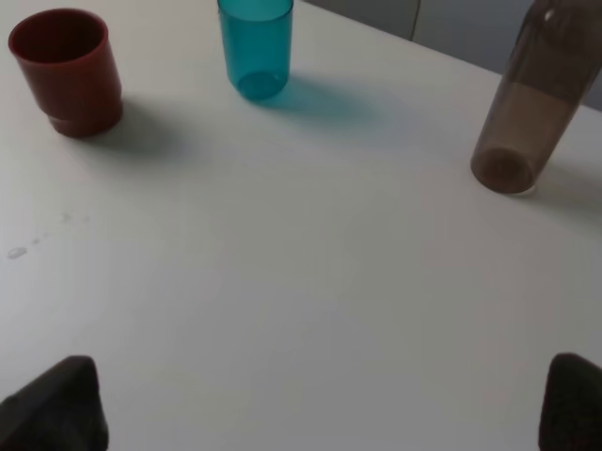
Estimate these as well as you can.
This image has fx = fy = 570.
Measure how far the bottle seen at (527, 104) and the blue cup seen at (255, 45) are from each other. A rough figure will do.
Approximately 24 centimeters.
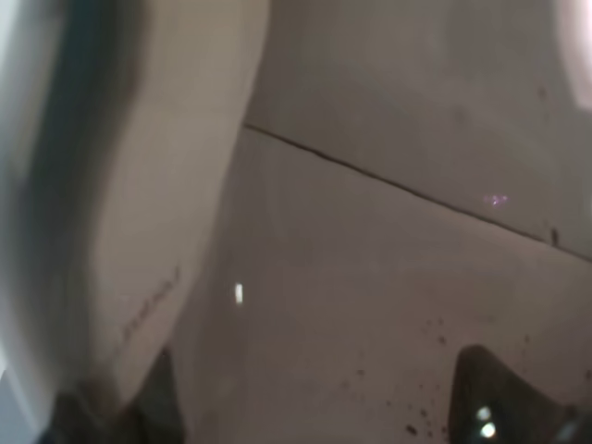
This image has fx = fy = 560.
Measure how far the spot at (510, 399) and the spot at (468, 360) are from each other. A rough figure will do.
Approximately 2 centimeters.
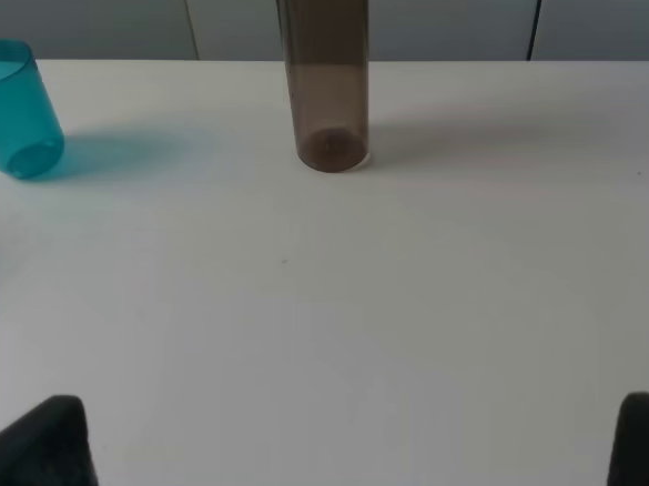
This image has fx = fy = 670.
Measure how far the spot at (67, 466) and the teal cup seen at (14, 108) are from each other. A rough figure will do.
Approximately 47 centimeters.
